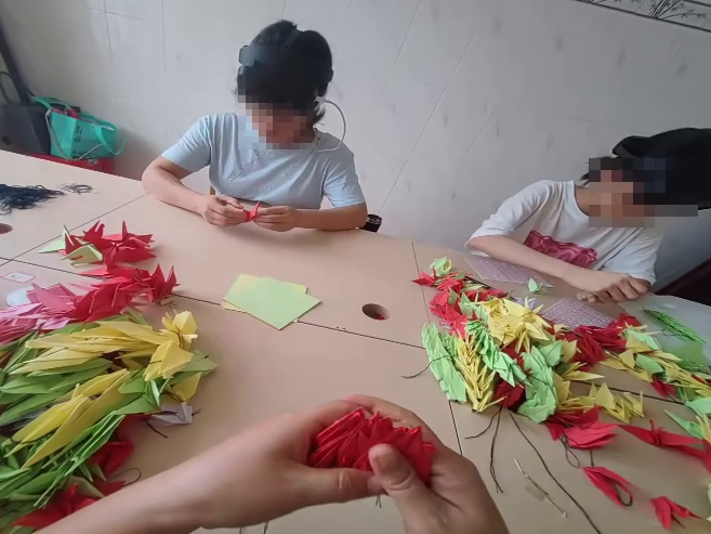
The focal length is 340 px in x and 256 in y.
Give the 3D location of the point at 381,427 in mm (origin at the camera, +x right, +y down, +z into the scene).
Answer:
(14, 119, 184)

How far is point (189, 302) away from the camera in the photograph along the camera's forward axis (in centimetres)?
50.9

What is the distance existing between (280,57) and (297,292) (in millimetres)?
557

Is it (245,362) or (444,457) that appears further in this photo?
(245,362)

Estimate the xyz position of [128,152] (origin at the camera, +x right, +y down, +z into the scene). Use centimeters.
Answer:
(-120.0, -80.0, 171.7)

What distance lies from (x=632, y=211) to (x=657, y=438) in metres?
0.65

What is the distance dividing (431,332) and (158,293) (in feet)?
1.48

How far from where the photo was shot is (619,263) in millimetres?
1098

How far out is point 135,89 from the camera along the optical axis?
156.1 cm

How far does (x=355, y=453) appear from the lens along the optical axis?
0.625 ft

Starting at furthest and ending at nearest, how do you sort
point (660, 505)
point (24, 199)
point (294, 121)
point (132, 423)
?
point (294, 121), point (24, 199), point (660, 505), point (132, 423)

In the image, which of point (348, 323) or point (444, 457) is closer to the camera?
point (444, 457)

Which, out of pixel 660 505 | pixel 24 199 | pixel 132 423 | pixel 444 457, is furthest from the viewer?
pixel 24 199

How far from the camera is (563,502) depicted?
1.290ft

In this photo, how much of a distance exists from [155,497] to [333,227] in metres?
0.81

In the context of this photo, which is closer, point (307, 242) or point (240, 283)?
point (240, 283)

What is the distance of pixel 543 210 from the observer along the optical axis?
1014 mm

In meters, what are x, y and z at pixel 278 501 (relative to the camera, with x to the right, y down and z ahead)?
(-0.040, 0.164, 0.161)

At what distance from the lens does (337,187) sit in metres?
0.95

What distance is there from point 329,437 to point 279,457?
0.103ft

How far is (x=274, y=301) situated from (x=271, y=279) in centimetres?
7.5

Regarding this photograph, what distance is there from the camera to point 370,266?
79.9 centimetres

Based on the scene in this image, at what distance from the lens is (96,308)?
1.122ft
